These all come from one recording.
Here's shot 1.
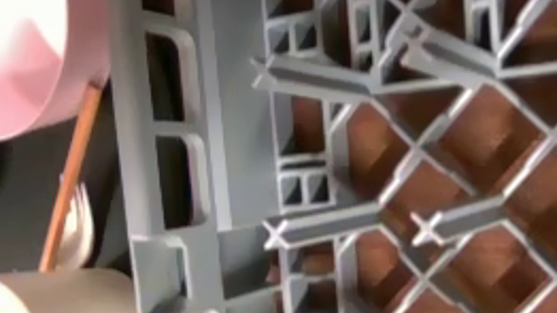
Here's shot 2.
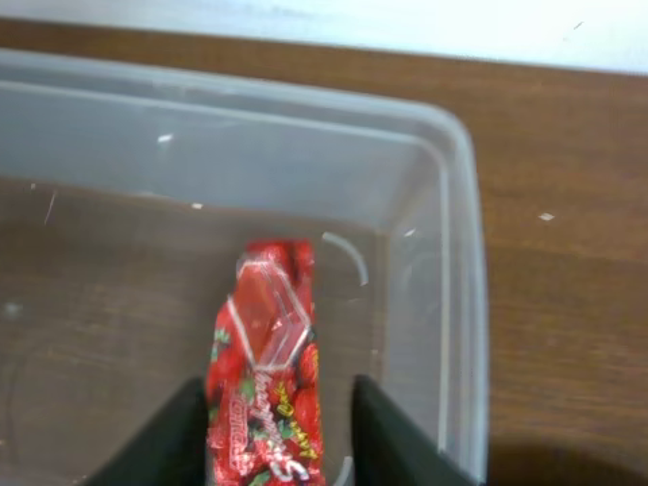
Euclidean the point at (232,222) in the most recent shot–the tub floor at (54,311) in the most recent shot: 114 millimetres
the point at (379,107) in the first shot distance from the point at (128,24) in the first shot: 105 millimetres
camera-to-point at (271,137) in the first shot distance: 317 millimetres
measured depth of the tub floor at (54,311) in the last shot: 235 millimetres
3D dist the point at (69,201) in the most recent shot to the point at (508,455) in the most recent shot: 289 millimetres
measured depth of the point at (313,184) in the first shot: 314 millimetres
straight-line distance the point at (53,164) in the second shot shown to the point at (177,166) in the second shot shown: 83 millimetres
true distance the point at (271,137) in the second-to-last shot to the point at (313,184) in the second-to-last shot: 29 millimetres
